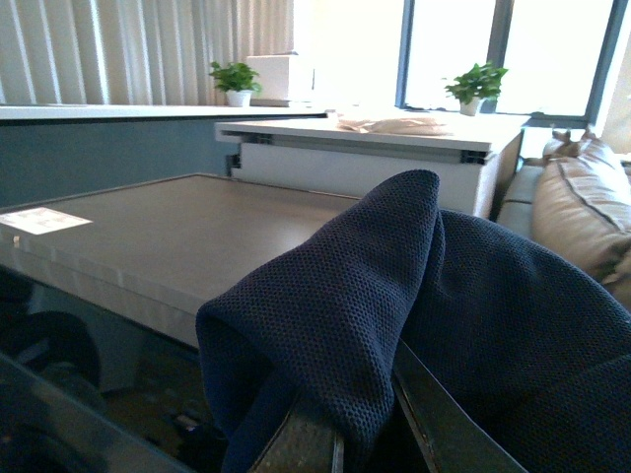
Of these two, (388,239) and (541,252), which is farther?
(541,252)

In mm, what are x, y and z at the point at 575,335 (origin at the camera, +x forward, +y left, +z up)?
(95, -64, -23)

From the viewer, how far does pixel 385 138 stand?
0.722 meters

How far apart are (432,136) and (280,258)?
2.310ft

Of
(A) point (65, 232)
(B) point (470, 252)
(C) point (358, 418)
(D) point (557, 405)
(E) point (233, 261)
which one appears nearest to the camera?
(C) point (358, 418)

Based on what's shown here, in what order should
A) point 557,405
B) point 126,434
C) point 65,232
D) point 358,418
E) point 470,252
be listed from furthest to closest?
point 65,232, point 126,434, point 470,252, point 557,405, point 358,418

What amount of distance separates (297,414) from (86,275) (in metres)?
0.381

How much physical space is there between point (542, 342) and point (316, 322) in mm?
64

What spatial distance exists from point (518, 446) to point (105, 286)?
1.185ft

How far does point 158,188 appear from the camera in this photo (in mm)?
773

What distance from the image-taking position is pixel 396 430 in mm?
68

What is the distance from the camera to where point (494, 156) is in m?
0.754

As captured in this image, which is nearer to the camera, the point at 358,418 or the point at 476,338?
the point at 358,418

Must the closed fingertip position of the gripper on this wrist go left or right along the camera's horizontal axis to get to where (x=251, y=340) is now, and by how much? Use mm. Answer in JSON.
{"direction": "left", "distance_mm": 19}

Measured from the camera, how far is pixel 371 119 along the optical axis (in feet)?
2.506

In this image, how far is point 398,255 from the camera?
8.7 centimetres

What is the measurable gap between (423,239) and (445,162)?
653 mm

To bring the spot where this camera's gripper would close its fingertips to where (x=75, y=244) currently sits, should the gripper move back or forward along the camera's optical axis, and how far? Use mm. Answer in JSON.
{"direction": "forward", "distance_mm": 353}

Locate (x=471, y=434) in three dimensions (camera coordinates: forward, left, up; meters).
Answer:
(0.061, -0.024, -0.030)

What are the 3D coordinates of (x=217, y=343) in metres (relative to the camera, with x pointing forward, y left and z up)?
(0.082, 0.021, -0.021)

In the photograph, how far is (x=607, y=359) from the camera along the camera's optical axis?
90 mm

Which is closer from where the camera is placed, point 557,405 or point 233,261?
point 557,405

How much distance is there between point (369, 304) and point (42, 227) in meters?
0.572

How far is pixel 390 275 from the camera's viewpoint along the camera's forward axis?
0.083m

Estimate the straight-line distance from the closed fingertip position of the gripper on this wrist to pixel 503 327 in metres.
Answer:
0.041

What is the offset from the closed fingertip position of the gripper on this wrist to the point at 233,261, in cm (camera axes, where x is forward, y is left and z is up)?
(32.7, 9.8, 0.0)

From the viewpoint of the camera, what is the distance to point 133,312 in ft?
1.033
